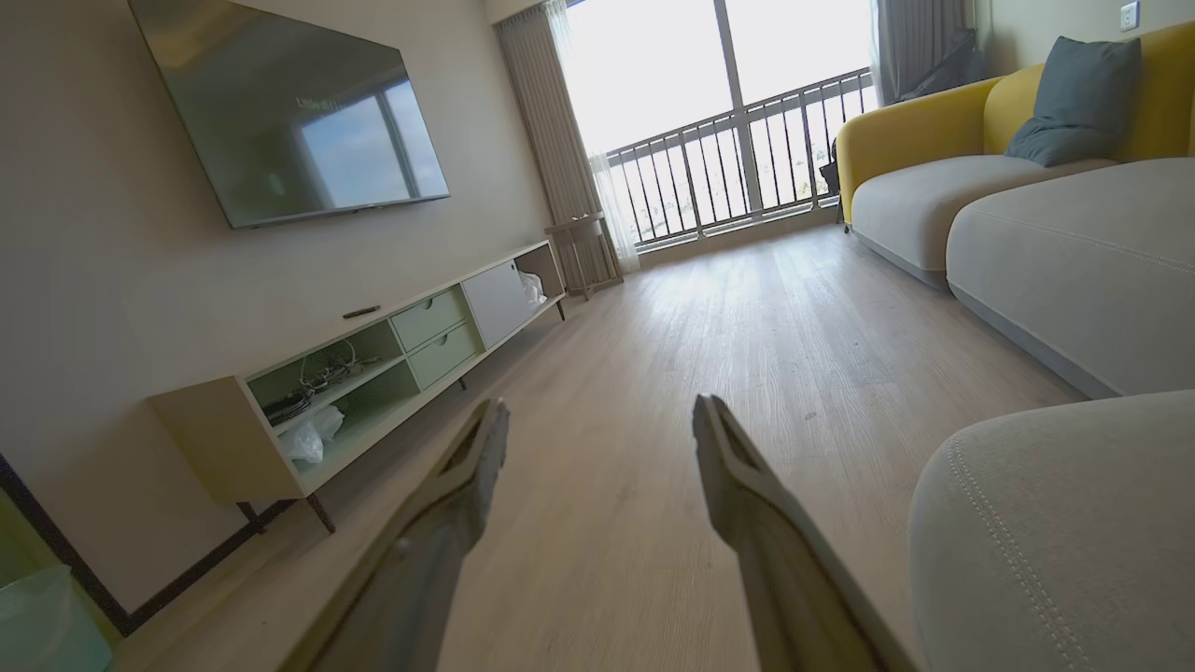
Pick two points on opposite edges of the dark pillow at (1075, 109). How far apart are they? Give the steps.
Real span ≈ 34.3 cm
Edges: (1060, 163), (1095, 42)
Apparent span = √((1095 - 1060)² + (163 - 42)²) = 126 px
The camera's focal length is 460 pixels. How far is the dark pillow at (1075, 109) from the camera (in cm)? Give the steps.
Depth = focal length · real span / apparent span = 460 · 34.3 / 126 = 125.2 cm
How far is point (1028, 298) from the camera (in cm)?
97.2
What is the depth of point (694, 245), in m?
3.596
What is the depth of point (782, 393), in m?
1.280
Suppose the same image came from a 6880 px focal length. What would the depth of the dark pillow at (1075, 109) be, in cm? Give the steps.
Depth = focal length · real span / apparent span = 6880 · 34.3 / 126 = 1872.9 cm
